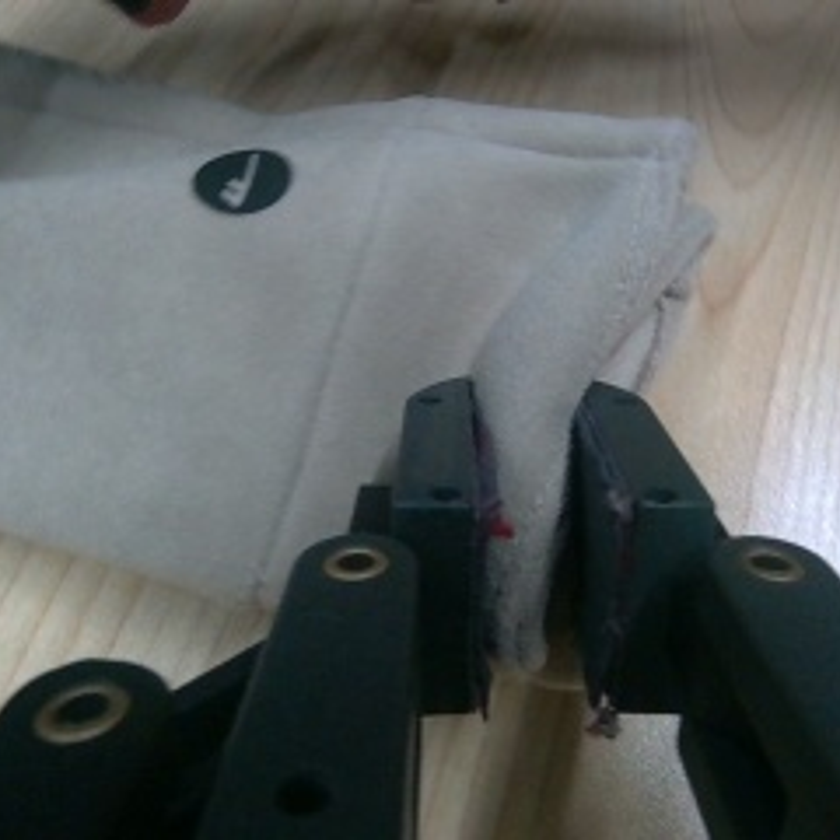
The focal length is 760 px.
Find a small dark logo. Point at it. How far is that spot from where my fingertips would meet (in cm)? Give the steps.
Where the fingertips would meet: at (513, 471), depth: about 11.4 cm
Small dark logo: at (243, 180), depth: about 14.5 cm
Forward = object depth - fingertip depth = 14.5 - 11.4 = 3.1 cm
Right of the fingertips: about -4.9 cm
Down from the fingertips: about -5.3 cm
Total distance = sqrt(forward^2 + right^2 + down^2) = sqrt(3.1^2 + (-4.9)^2 + (-5.3)^2) = 7.9 cm
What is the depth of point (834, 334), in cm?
12.9
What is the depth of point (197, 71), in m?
0.180
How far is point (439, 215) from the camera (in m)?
0.134
